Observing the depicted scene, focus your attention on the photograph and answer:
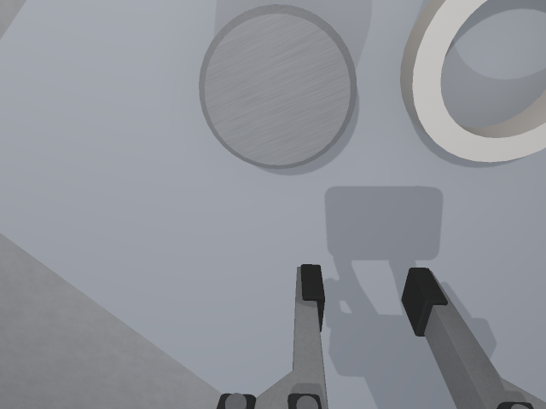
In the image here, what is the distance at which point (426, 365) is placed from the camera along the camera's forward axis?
31.7cm

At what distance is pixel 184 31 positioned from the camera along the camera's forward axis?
20.0cm

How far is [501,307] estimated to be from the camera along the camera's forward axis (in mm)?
281

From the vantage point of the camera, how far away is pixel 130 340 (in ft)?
4.873

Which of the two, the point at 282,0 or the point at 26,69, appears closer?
the point at 282,0

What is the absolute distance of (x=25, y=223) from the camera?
268mm

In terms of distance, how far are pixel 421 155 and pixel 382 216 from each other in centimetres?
5.0

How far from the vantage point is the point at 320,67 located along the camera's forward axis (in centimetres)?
17.3

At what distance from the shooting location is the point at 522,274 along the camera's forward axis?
0.871 ft

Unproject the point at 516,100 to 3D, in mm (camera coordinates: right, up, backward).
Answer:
(149, 63, -208)

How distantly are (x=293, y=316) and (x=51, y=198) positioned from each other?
215 mm

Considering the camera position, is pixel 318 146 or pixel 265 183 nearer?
pixel 318 146

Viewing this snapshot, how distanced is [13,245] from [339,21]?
1511 millimetres

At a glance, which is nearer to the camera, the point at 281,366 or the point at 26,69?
the point at 26,69

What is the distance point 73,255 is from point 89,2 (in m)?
0.188

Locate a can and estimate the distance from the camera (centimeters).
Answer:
(277, 86), 17.8 centimeters

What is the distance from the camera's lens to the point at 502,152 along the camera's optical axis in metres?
0.199

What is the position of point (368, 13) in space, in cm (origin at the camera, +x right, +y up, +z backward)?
(5.4, 10.7, -19.1)
